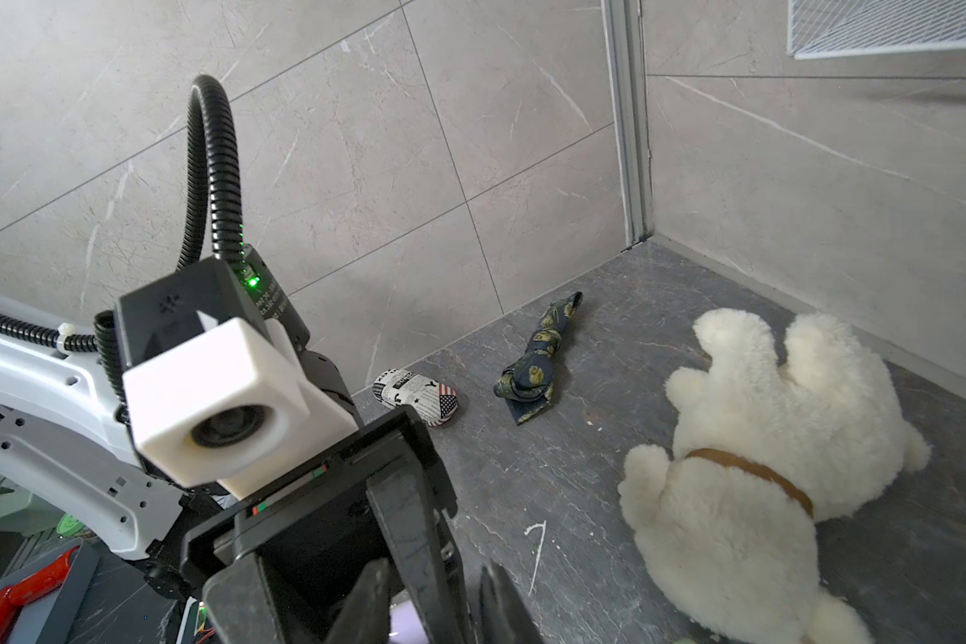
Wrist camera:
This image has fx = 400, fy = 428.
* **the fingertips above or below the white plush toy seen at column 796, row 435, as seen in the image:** below
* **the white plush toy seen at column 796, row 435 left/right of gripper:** right
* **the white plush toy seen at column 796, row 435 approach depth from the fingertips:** 6.9 in
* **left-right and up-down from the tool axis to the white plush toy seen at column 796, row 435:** right: 10.1 in; down: 3.7 in
